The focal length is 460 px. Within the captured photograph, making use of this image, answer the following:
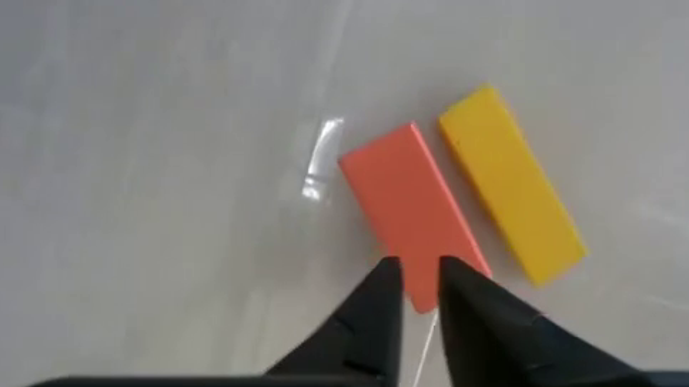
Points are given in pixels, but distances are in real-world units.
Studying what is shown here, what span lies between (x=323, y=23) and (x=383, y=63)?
1.11 inches

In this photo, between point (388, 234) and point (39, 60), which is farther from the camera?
point (39, 60)

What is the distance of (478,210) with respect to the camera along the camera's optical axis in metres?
0.181

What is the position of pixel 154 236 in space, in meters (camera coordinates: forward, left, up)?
(0.191, 0.075, -0.017)

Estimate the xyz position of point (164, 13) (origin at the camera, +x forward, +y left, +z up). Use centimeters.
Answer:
(18.9, 7.0, 7.0)

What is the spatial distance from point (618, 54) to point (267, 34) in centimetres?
14.0

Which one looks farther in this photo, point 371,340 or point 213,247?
point 213,247

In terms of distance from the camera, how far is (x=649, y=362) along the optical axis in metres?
0.178

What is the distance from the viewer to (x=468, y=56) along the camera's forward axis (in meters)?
0.181

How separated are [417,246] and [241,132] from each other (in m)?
0.083

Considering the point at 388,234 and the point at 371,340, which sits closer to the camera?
the point at 371,340

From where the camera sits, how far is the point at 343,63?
0.605ft

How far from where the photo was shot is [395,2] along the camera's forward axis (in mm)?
183

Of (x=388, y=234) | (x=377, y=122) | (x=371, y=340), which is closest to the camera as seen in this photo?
(x=371, y=340)

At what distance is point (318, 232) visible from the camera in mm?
187

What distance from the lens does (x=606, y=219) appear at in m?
0.179

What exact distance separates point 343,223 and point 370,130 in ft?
0.126

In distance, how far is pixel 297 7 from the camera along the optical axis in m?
0.185

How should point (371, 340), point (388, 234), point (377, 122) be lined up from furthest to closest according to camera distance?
point (377, 122)
point (388, 234)
point (371, 340)

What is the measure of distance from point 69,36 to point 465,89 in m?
0.157

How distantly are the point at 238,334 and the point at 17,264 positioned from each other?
0.092 meters

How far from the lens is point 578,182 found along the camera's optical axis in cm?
17.9

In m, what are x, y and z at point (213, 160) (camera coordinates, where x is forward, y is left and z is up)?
(0.189, 0.051, 0.013)
